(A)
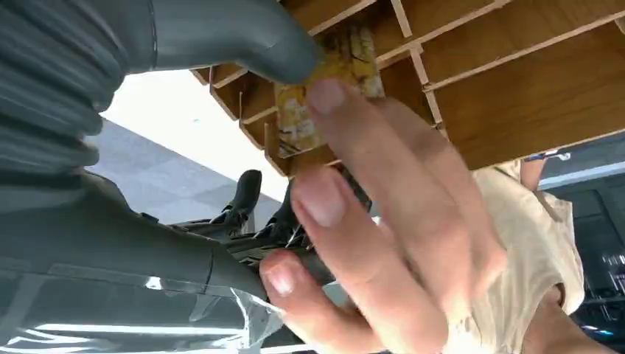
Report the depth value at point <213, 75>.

16.8 cm

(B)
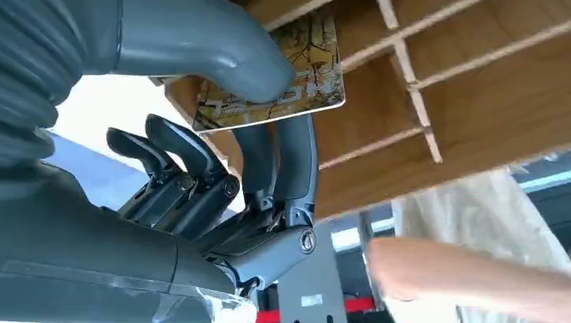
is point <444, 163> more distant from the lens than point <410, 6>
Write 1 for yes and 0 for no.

1

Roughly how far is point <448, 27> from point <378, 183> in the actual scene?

9.2 cm

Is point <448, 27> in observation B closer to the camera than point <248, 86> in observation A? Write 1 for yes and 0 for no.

1

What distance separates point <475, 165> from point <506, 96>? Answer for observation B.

4.3 cm

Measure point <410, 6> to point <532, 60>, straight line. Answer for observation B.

10.4 cm

